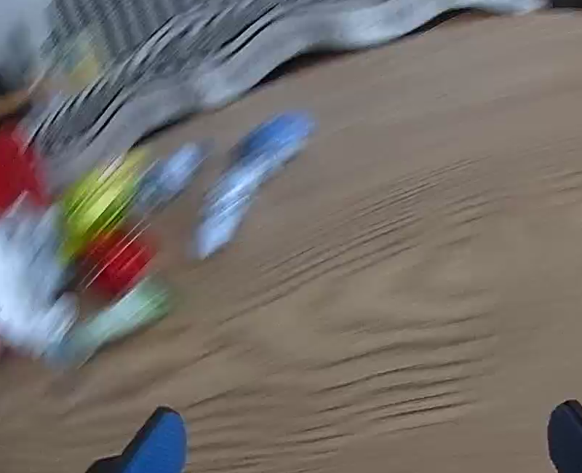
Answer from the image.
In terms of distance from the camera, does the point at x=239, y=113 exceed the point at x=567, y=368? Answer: Yes.
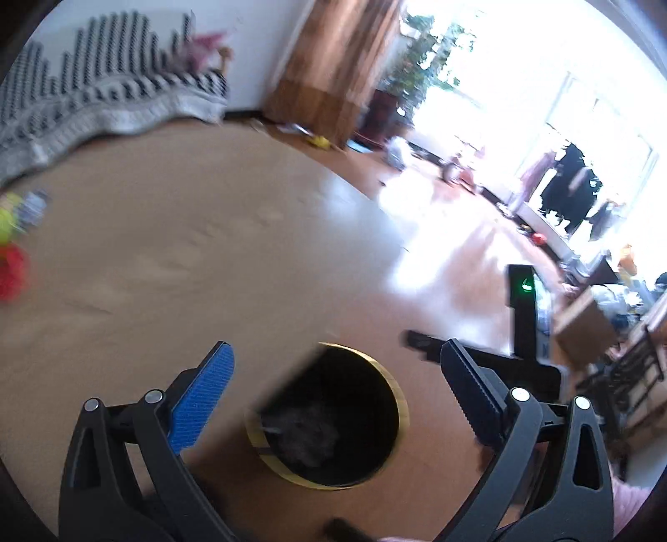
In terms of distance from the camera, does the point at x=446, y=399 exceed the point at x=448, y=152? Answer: No.
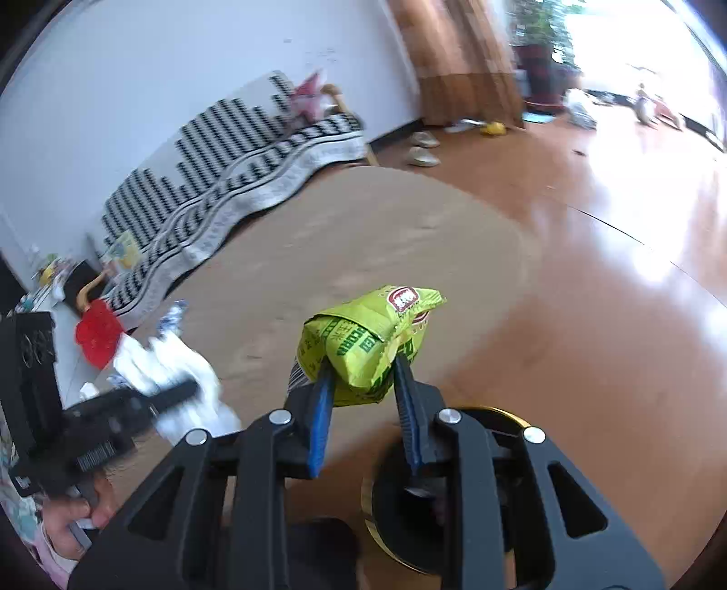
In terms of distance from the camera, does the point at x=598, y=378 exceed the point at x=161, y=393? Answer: Yes.
